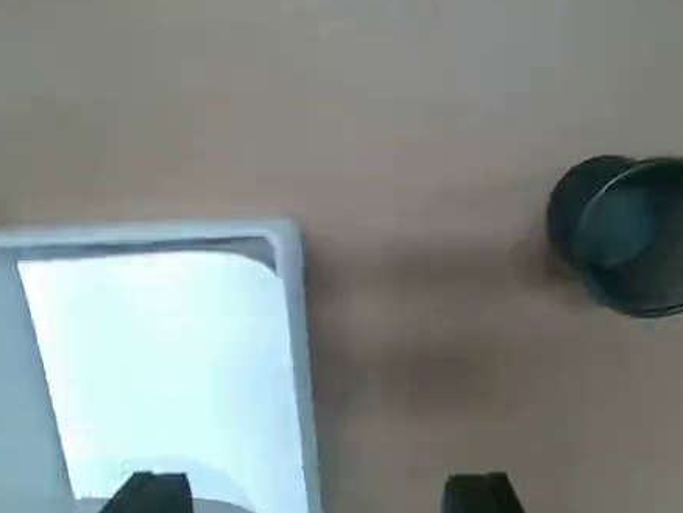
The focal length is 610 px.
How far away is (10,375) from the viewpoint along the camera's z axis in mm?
464

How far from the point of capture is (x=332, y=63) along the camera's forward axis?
0.418 m

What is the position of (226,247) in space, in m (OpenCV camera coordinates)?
(-0.085, -0.006, 0.453)

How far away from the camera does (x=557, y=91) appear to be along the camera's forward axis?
40.5 cm

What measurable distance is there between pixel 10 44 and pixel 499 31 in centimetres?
33.9

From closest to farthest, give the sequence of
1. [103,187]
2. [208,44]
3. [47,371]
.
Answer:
[208,44] < [103,187] < [47,371]

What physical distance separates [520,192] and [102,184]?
304 mm

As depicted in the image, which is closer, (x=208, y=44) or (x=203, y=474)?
(x=208, y=44)

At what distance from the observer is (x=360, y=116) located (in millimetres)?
423

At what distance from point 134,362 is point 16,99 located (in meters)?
0.213

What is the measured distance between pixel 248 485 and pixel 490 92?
0.362m

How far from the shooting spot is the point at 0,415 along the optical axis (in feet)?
1.491

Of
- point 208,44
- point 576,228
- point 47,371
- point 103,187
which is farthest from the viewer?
point 47,371

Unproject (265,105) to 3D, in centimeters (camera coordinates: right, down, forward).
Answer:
(-5.2, -10.5, 42.9)

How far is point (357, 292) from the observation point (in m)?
0.451

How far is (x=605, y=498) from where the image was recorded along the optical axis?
0.464m

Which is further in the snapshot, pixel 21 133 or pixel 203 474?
pixel 203 474

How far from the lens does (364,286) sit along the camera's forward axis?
44.9cm

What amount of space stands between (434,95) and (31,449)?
0.417 meters

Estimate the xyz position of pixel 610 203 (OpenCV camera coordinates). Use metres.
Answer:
(0.186, -0.036, 0.413)

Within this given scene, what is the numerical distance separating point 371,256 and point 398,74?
0.418 ft

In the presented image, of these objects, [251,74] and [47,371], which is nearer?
[251,74]

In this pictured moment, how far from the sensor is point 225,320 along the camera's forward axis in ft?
1.528
